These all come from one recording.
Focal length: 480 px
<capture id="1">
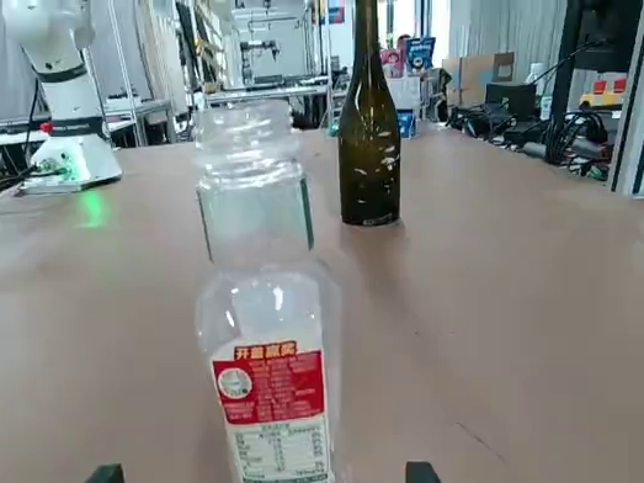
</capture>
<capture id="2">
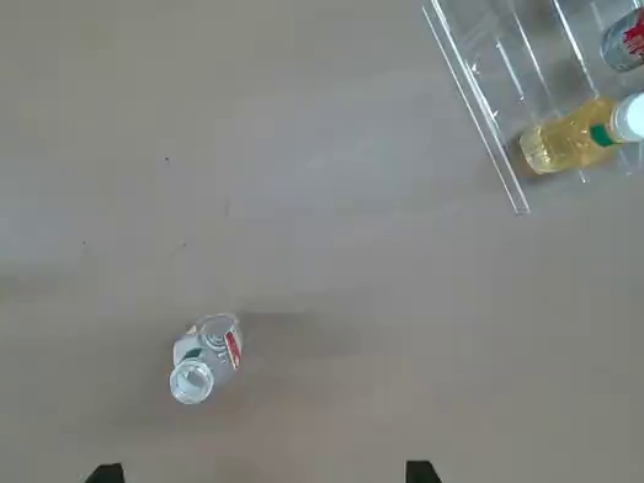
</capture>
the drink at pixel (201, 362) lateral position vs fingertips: Left: 8 centimetres
